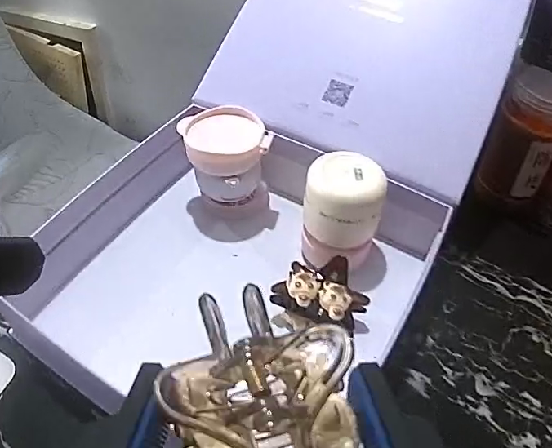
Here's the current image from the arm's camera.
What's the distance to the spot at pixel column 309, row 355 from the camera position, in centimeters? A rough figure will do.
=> Close to 12 centimeters.
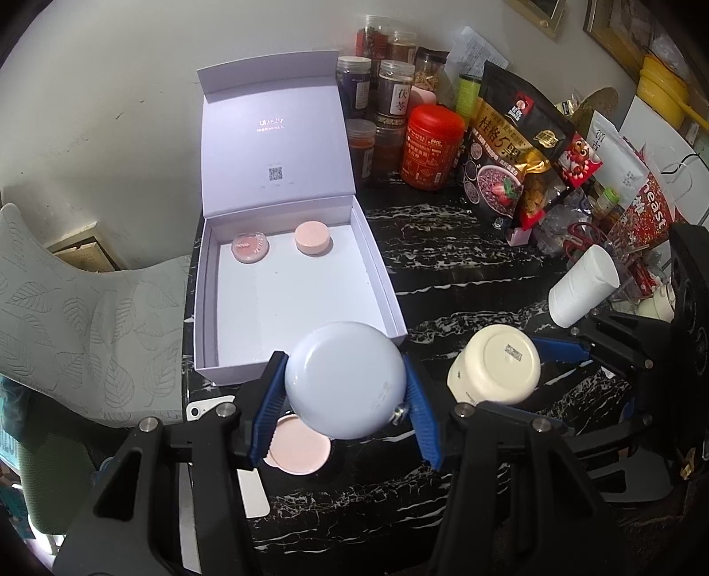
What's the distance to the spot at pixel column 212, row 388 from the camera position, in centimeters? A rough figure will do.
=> Close to 27 centimeters.
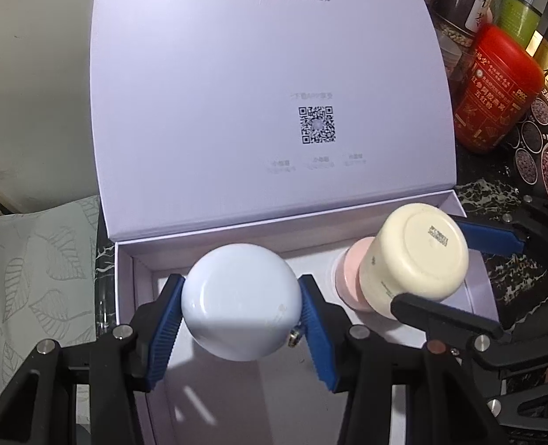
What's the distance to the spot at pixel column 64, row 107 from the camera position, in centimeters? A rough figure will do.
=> Close to 28 centimeters.
